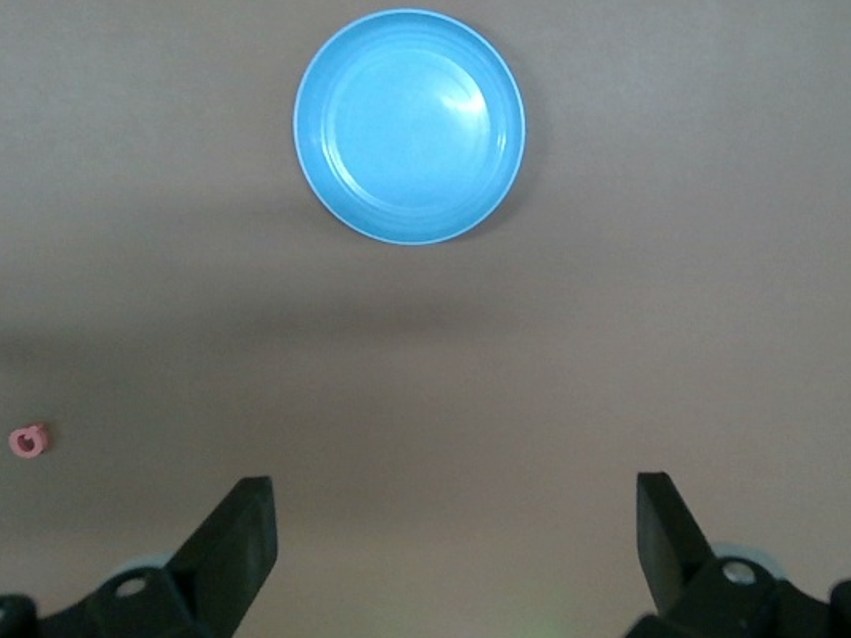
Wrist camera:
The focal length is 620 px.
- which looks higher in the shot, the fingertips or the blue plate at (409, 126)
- In the shot, the blue plate at (409, 126) appears higher than the fingertips.
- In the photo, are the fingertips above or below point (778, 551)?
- In the photo, the fingertips are above point (778, 551).
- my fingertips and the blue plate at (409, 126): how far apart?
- Close to 42.0 cm.
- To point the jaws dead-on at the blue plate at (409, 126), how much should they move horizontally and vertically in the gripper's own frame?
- Move the gripper 6.3 cm to the left and 13.1 cm up.
